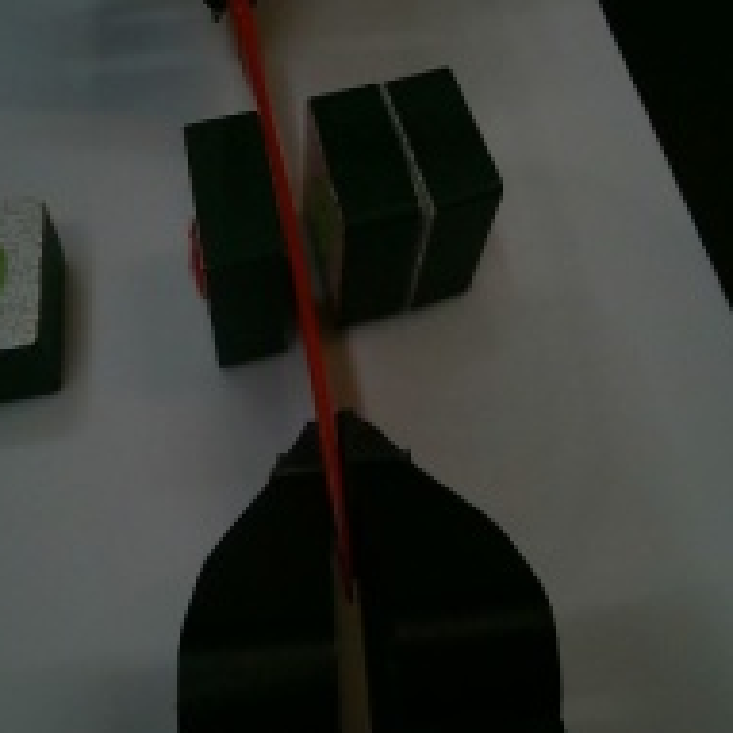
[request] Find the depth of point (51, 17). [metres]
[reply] Roughly 0.202 metres.
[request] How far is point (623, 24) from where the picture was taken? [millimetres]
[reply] Roughly 229 millimetres.
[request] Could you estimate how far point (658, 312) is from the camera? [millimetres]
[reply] Roughly 181 millimetres.
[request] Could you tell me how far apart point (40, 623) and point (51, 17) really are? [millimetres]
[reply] Roughly 160 millimetres.
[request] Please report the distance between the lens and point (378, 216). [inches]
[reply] Roughly 5.5 inches.
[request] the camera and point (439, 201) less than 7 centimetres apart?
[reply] No.
